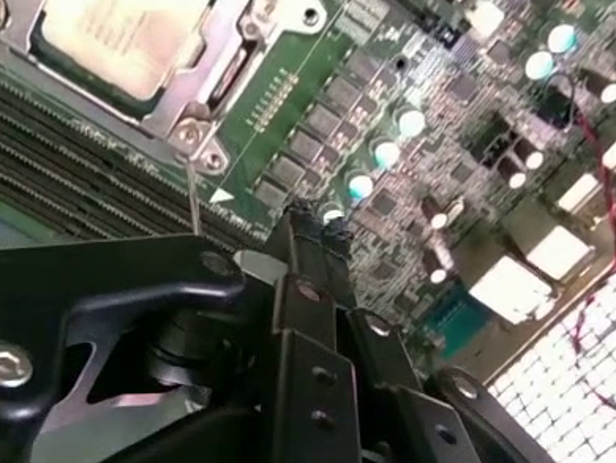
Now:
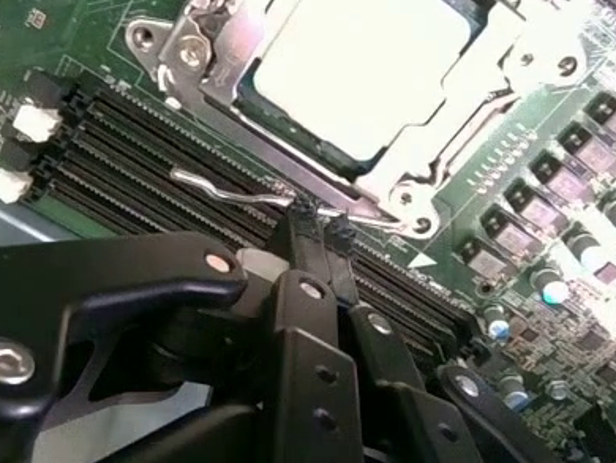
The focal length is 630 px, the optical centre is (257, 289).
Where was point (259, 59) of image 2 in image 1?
[44, 12]
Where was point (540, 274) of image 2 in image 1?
[325, 206]
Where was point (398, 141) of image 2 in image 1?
[173, 82]
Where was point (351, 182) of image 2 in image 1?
[139, 121]
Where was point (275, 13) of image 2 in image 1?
out of view
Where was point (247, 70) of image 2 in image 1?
[35, 22]
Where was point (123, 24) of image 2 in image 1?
out of view
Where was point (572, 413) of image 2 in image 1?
hidden
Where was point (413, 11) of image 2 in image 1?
out of view
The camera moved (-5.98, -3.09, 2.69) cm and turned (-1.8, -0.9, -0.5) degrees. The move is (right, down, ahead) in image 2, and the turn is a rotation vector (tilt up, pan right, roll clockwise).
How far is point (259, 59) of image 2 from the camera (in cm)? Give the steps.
Same point in image 1: (44, 12)
Lens distortion: small
Without the rotation = (44, 12) rotated by (1.8, 0.9, 0.5) degrees = (55, -12)
Parallax in x = 55 − 259 = -204 px
Pixels from centre = 55 − 257 = -202 px
Depth = (focal length × move right − pixels from centre × move ahead) / parallax = (630 × (-5.98) − (-202) × 2.69) / (-204) = (-3767.4 − (-543.38)) / (-204) = -3224.02 / (-204) = 15.8 cm
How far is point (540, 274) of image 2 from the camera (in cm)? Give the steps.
Same point in image 1: (325, 206)
Lens distortion: small
Without the rotation = (325, 206) rotated by (1.8, 0.9, 0.5) degrees = (336, 186)
Parallax in x = 336 − 540 = -204 px
Pixels from centre = 336 − 257 = 79 px
Depth = (focal length × move right − pixels from centre × move ahead) / parallax = (630 × (-5.98) − 79 × 2.69) / (-204) = (-3767.4 − 212.51) / (-204) = -3979.91 / (-204) = 19.5 cm
